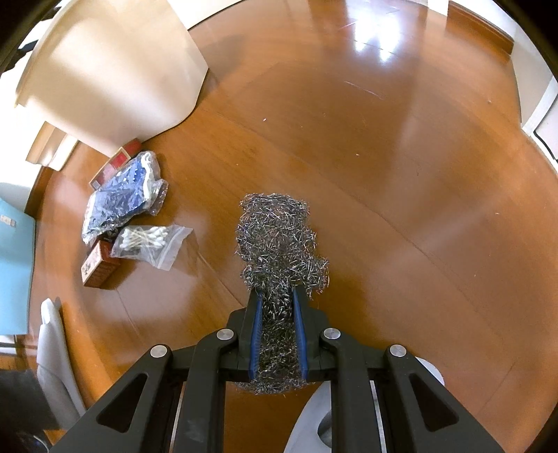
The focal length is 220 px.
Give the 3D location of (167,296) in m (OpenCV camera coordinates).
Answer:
(-0.113, 0.061, 0.196)

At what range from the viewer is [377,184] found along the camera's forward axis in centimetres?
17.8

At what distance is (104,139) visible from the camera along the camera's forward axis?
233 mm

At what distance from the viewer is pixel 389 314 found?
151 mm

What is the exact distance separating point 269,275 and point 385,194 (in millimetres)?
130

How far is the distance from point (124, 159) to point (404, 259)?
0.35 meters

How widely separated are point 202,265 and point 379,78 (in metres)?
0.32

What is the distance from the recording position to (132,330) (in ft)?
0.66

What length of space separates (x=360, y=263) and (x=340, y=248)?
2.1cm

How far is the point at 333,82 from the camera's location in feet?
0.72

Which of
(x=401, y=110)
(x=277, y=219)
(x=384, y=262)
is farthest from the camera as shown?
(x=401, y=110)

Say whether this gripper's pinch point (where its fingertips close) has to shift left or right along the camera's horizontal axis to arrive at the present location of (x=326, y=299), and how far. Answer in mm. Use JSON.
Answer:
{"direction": "right", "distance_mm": 38}

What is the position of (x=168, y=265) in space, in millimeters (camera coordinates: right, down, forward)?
(-111, 29, 201)

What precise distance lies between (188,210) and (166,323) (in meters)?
0.12

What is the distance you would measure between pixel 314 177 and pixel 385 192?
0.223 ft

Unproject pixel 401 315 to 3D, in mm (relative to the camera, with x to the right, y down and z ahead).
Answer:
(103, 65, 149)

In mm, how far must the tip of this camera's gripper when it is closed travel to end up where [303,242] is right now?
37

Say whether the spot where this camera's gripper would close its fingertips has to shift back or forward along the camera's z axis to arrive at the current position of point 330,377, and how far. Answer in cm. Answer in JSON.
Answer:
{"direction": "back", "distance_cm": 6.7}

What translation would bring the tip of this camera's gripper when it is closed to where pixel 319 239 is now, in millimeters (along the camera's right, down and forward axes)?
(34, -34, 47)

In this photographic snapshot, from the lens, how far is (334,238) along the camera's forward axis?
6.88 inches

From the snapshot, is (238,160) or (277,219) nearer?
(277,219)

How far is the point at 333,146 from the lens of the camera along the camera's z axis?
0.644 feet

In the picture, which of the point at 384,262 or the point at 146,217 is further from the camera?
the point at 146,217

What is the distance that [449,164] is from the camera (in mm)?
165

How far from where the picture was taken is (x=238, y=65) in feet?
0.88

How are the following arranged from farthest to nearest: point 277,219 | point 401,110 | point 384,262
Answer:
point 401,110, point 384,262, point 277,219
